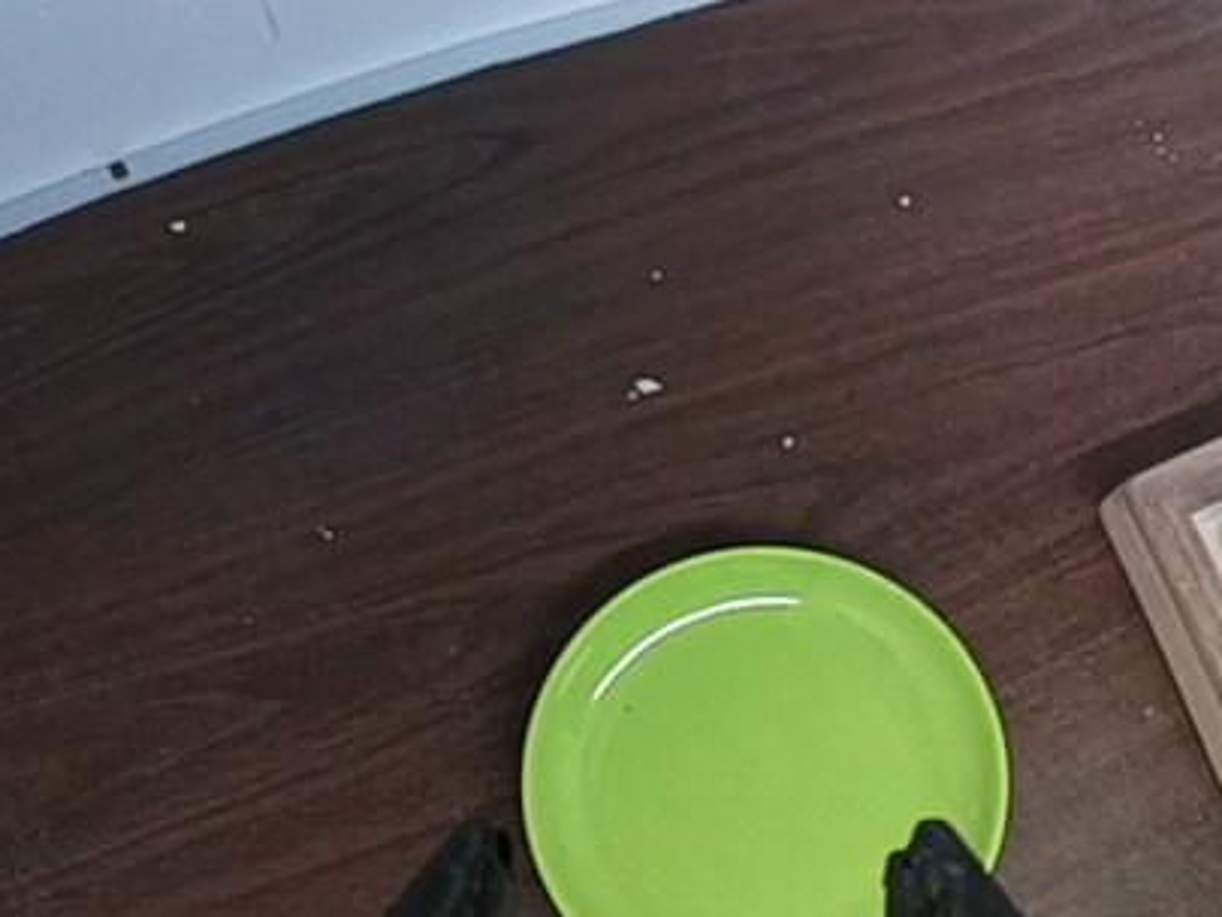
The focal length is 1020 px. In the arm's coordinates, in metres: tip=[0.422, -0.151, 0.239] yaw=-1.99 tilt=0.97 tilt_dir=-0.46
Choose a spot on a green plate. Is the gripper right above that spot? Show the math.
Green plate: pixel (761, 707)
Spot straight below the gripper: (663, 884)
Gap right in the picture ≈ 0.030 m
Gap up in the picture ≈ 0.057 m
Picture right, in the arm's axes = (cos(yaw), sin(yaw)) = (cos(-1.99), sin(-1.99)) = (-0.407, -0.913)
Picture up, in the arm's axes = (-sin(yaw), cos(yaw)) = (0.913, -0.407)
Move = gap right × picture right + gap up × picture up = 0.030 × (-0.407, -0.913) + 0.057 × (0.913, -0.407) = (0.040, -0.051) m
Goal = tip + move = (0.422, -0.151) + (0.040, -0.051) = (0.462, -0.202) m
Distance to move = √(0.040² + (-0.051)²) = 0.065 m
Lined up (within 0.02 m)? 0.065 ≥ 0.02, so no
